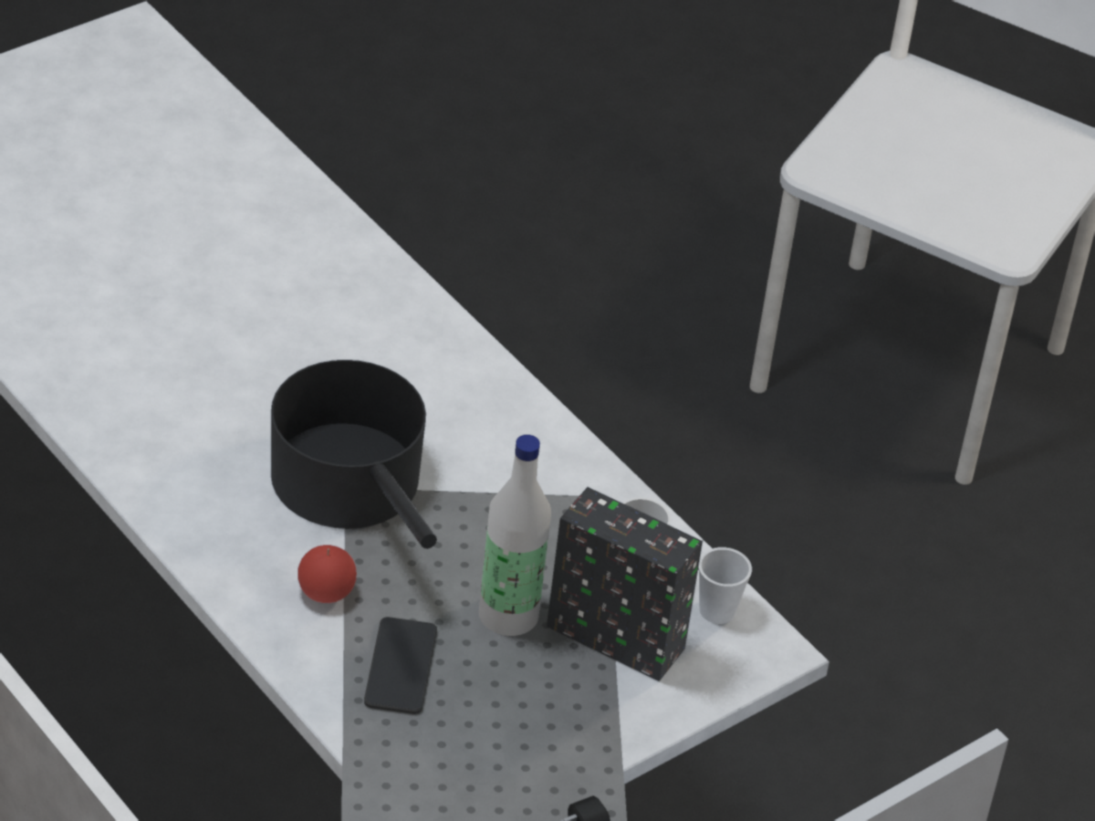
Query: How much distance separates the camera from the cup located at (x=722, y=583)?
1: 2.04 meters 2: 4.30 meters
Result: 2
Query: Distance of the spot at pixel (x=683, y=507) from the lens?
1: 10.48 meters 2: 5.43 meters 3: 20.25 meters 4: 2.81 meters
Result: 2
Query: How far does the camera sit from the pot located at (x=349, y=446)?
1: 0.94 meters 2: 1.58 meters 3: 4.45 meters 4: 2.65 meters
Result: 3
